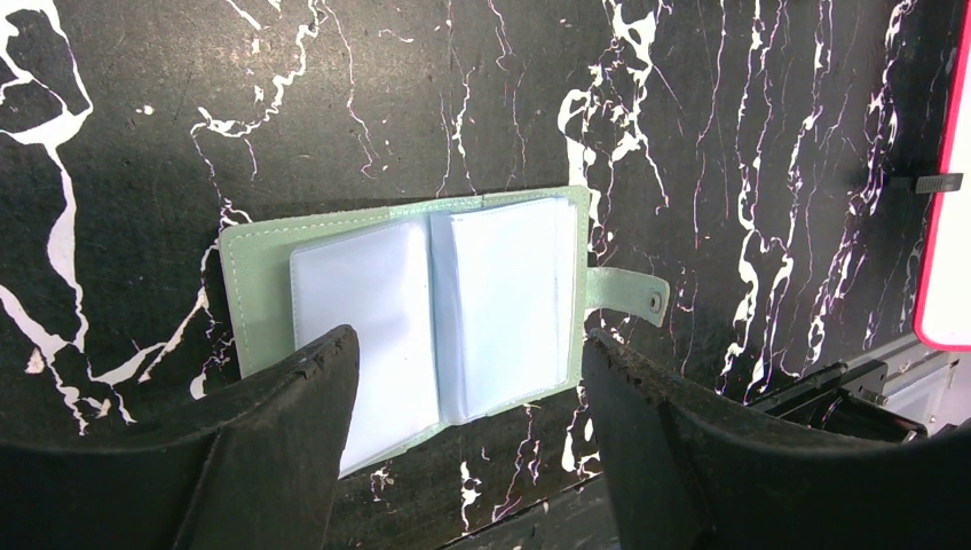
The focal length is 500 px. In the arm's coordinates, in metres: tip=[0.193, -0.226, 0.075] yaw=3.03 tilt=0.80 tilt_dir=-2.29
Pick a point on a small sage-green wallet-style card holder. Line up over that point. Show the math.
Small sage-green wallet-style card holder: at (459, 283)
Going straight down, the gripper lands at: (401, 296)
Error right in the picture ≈ 0.023 m
Error up in the picture ≈ 0.004 m
Picture right, in the arm's axes = (cos(yaw), sin(yaw)) = (cos(3.03), sin(3.03)) = (-0.994, 0.111)
Picture up, in the arm's axes = (-sin(yaw), cos(yaw)) = (-0.111, -0.994)
Move = error right × picture right + error up × picture up = 0.023 × (-0.994, 0.111) + 0.004 × (-0.111, -0.994) = (-0.023, -0.001) m
Goal = tip + move = (0.193, -0.226) + (-0.023, -0.001) = (0.170, -0.227) m
Length of the move = √((-0.023)² + (-0.001)²) = 0.023 m
Lined up to begin with (within 0.02 m)? 0.023 ≥ 0.02, so no
